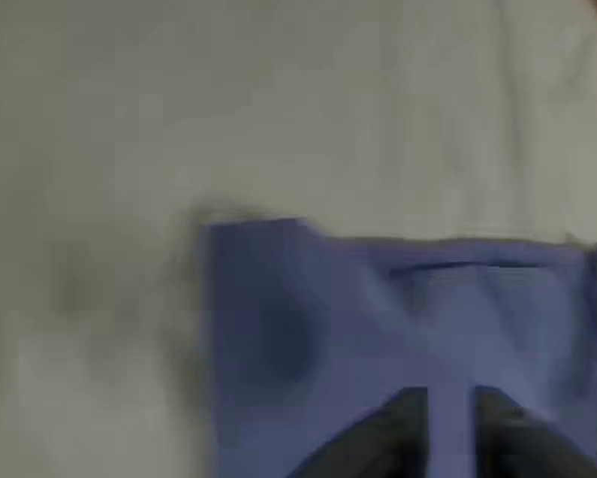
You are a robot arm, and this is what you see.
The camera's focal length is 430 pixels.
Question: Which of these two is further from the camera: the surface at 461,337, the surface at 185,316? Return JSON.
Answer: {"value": "surface at 461,337"}

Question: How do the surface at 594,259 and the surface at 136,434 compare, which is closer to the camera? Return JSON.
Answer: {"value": "surface at 136,434"}

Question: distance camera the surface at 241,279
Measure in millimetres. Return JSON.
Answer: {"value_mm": 183}

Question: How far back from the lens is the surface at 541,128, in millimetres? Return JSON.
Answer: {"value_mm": 326}

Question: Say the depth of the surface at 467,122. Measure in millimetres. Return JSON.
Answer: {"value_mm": 281}

